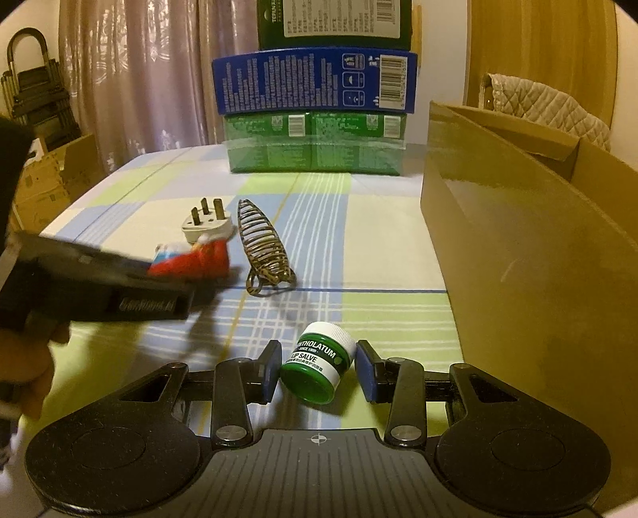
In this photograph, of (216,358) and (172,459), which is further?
(216,358)

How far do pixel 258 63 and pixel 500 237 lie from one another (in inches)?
14.58

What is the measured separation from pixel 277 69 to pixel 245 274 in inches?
11.20

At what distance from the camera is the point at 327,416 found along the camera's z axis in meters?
0.150

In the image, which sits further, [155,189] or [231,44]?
[231,44]

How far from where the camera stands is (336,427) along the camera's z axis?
0.475 ft

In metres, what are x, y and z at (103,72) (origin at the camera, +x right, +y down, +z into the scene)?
(-1.177, -1.113, 1.024)

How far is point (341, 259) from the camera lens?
0.260 meters

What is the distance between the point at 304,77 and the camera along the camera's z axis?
333 mm

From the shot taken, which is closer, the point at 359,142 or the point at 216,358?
the point at 216,358

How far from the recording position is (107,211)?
0.369 meters

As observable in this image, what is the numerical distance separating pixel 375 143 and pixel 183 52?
4.342 feet

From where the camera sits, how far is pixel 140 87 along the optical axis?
1.119m

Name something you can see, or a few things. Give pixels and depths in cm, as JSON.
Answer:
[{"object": "brown cardboard box", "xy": [530, 255], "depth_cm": 9.8}, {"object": "white cap", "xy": [321, 365], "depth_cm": 12.2}, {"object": "desk", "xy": [382, 247], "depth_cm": 27.3}]

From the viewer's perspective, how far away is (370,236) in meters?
0.288

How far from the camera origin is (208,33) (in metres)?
0.933

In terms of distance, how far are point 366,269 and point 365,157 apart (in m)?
0.221

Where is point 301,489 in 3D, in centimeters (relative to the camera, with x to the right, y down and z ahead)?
(-0.3, 3.7, 4.2)
